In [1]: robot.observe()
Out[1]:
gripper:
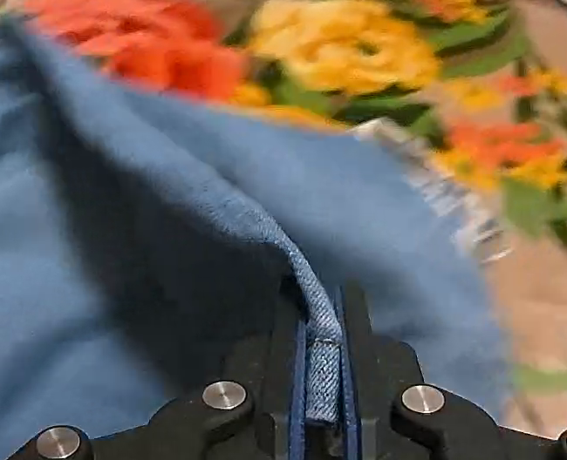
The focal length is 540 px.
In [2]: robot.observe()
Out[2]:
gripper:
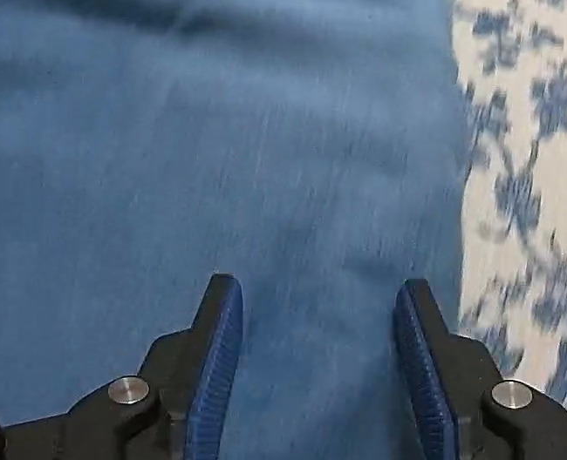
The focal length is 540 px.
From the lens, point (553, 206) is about sixteen centimetres away.
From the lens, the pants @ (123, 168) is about sixteen centimetres away.
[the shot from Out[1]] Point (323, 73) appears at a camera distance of seventy-four centimetres.
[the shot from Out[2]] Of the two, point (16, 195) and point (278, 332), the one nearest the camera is point (278, 332).
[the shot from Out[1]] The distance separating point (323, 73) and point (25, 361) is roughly sixty-five centimetres.
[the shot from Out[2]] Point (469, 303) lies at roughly fifteen centimetres from the camera.
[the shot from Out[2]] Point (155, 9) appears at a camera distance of nineteen centimetres.
